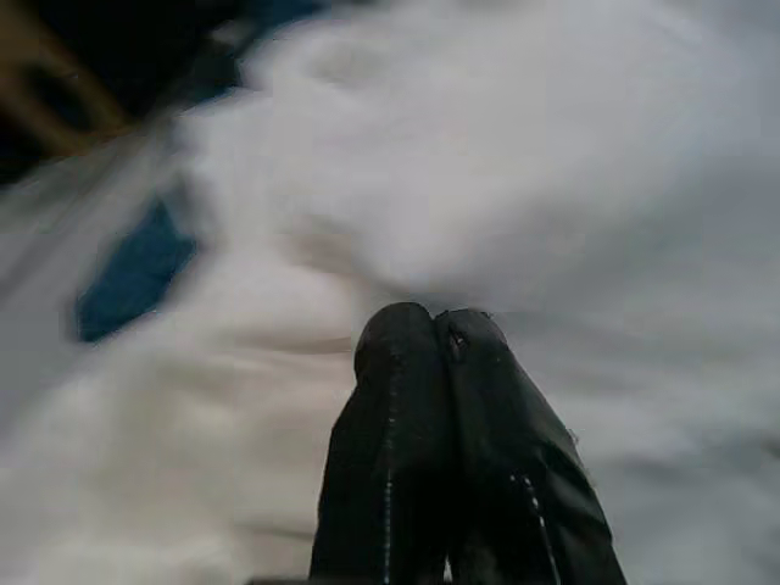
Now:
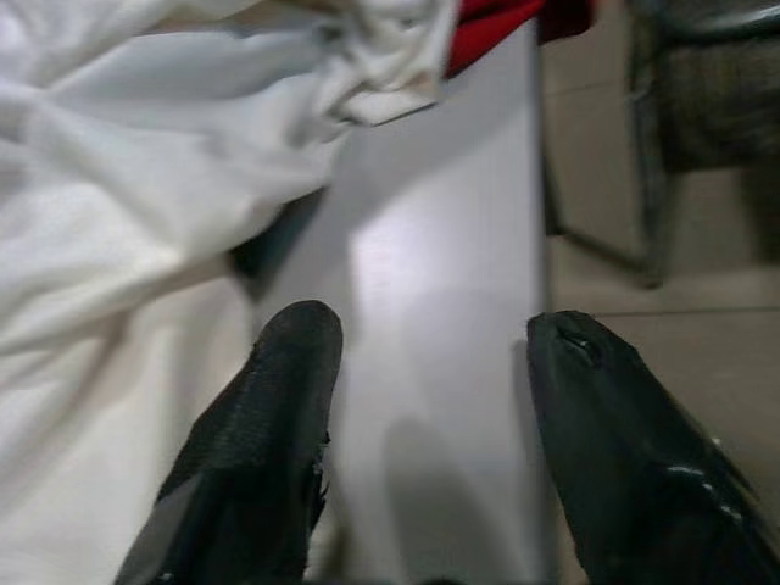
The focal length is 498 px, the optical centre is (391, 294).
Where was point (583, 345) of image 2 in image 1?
on the gripper
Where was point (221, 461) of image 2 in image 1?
on the gripper
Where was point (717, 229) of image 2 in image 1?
out of view
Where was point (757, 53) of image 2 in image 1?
out of view
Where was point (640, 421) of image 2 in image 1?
on the gripper
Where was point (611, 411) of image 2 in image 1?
on the gripper
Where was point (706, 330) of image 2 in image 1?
out of view
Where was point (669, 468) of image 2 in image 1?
on the gripper
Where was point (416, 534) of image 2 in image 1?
out of view
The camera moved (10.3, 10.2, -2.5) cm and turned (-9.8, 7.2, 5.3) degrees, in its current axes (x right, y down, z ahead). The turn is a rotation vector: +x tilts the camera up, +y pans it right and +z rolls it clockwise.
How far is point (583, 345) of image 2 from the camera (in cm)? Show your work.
Match in image 1: it moves with the camera, so can't triangulate
Depth by eye ≈ 8.3 cm
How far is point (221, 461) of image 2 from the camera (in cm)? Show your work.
Match in image 1: it moves with the camera, so can't triangulate
Depth by eye ≈ 6.1 cm
